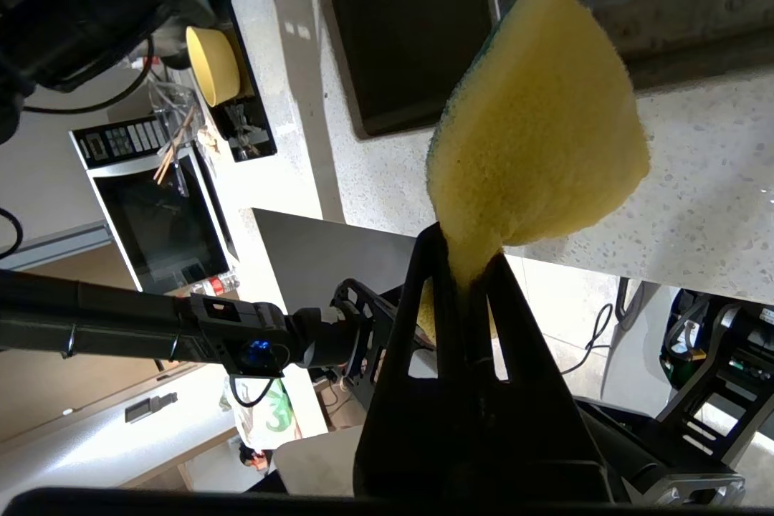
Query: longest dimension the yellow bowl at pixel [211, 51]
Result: 11.0 centimetres.
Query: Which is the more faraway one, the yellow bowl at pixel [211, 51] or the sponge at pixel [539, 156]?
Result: The yellow bowl is the farther one.
